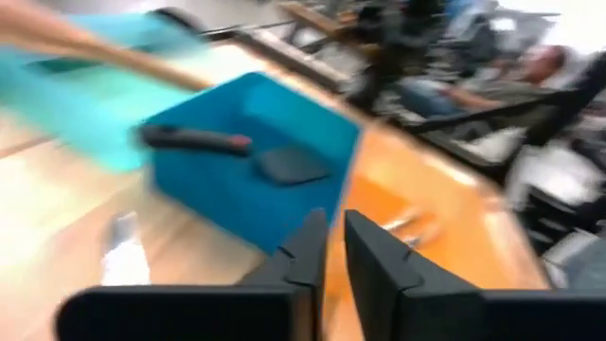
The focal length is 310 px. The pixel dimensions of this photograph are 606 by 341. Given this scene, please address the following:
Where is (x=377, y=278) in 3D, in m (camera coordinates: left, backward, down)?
(-0.016, -0.068, 0.023)

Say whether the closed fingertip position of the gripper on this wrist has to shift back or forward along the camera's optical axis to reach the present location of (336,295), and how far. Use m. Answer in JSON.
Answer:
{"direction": "forward", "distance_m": 0.171}

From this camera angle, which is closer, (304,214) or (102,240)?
(102,240)

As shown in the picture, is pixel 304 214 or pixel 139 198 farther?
pixel 304 214

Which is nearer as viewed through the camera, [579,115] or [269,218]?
[269,218]

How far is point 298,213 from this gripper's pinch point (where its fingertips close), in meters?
0.265

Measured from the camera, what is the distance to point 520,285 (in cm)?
43.0

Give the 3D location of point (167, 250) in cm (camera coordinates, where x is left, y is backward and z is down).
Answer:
(11.6, -25.6, 6.5)

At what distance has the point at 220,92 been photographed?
0.357m

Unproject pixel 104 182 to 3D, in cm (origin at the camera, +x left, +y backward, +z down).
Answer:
(18.8, -28.5, 0.9)

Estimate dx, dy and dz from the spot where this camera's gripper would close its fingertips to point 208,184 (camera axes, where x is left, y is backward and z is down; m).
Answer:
(0.099, -0.172, -0.009)

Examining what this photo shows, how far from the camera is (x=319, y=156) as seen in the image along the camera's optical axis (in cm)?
49.5

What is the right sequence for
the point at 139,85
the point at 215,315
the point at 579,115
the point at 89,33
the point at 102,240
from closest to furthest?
1. the point at 215,315
2. the point at 102,240
3. the point at 89,33
4. the point at 139,85
5. the point at 579,115

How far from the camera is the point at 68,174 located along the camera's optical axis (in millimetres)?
276

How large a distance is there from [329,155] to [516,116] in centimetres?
53.3

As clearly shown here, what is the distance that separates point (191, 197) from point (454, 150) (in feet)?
2.235

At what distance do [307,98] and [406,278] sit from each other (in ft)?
1.445

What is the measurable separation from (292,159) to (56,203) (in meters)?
0.279

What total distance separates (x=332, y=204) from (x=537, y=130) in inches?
24.11

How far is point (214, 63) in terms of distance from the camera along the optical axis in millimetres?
605

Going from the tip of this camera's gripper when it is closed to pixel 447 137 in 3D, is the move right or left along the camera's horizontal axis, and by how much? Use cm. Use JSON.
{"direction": "right", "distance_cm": 34.8}

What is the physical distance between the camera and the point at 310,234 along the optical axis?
0.273 feet

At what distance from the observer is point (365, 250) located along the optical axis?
2.93 inches

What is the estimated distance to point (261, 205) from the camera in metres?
0.276

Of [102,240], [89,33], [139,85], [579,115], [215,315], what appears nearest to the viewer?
[215,315]

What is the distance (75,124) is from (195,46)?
0.898ft

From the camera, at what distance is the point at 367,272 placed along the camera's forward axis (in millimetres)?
74
